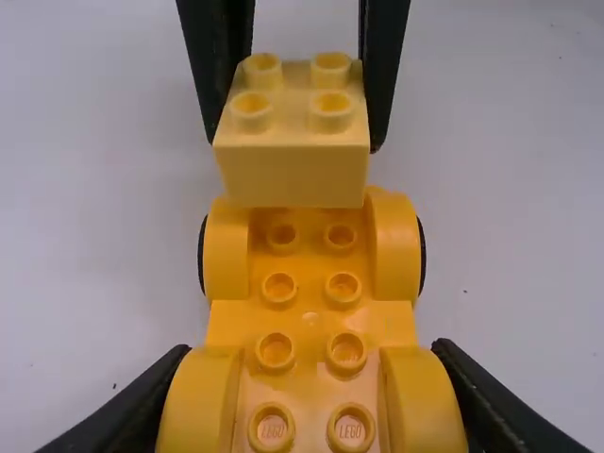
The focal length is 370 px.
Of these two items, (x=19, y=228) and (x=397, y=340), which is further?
(x=19, y=228)

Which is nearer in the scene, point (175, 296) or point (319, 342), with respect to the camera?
point (319, 342)

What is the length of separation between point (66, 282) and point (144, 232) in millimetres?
29

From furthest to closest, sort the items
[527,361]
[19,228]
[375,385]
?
1. [19,228]
2. [527,361]
3. [375,385]

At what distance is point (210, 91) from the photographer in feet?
0.28

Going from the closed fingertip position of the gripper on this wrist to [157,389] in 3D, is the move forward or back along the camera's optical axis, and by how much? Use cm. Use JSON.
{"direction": "back", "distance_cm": 2.3}

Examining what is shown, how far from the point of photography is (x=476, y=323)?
113mm

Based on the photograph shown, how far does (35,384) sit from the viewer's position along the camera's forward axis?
0.330 ft

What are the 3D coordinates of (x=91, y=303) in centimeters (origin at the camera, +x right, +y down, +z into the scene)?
(-6.9, 2.3, 11.6)

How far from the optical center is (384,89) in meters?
0.08

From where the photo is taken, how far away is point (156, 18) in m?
0.24

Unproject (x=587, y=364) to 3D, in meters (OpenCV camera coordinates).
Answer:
(0.080, 0.039, 0.106)

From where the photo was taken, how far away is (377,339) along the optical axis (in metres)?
0.09

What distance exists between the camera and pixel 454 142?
16.7cm

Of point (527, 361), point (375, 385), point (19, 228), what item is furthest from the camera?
point (19, 228)

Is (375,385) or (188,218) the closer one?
(375,385)

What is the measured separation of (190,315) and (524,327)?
0.338 feet

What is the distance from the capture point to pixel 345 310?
0.297 feet

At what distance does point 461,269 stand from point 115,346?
112 millimetres

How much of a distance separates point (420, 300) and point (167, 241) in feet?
0.29

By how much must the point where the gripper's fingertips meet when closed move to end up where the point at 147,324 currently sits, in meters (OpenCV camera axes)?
(-0.050, -0.006, 0.017)

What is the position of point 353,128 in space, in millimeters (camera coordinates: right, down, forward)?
(9, -21, 77)

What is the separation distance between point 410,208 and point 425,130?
0.09 meters

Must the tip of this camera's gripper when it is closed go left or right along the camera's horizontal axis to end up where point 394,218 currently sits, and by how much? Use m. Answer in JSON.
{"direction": "right", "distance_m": 0.021}

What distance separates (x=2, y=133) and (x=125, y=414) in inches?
6.74

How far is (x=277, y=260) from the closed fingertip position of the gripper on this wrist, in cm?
2.8

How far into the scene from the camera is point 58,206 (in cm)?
14.1
